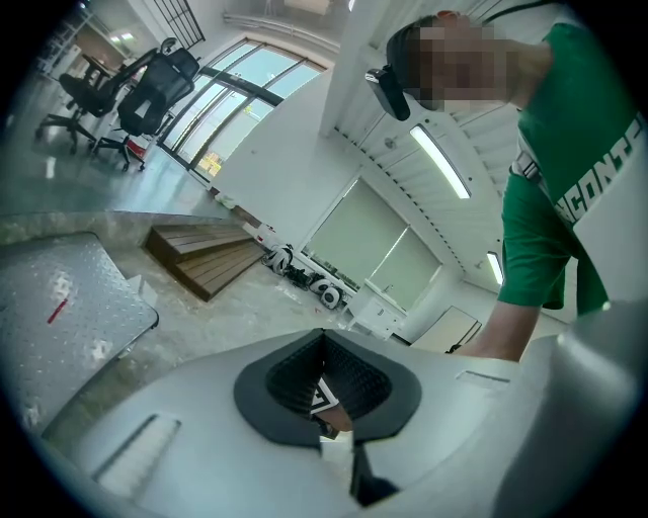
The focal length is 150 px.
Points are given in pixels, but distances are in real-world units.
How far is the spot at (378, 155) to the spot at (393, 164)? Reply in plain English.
It's about 0.35 m.
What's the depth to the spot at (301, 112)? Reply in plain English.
Estimated at 2.54 m.
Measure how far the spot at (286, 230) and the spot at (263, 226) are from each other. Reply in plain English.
The distance is about 0.44 m.
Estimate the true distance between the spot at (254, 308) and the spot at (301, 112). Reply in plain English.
Close to 3.73 m.
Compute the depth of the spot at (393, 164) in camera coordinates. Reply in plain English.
The spot at (393, 164) sits about 2.55 m away.
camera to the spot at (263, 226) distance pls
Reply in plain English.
2.81 m.
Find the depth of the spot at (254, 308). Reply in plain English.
About 1.27 m from the camera.
